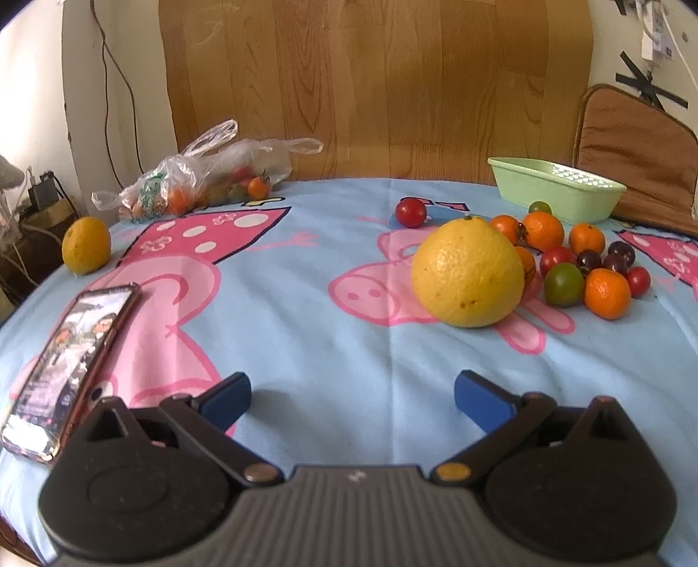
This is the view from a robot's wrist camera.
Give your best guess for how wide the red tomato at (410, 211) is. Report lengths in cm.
3.0 centimeters
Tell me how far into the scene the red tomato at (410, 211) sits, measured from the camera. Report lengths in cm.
29.3 centimeters
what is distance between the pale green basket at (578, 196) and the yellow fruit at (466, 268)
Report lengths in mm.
256 millimeters
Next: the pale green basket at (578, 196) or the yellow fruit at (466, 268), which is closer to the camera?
the yellow fruit
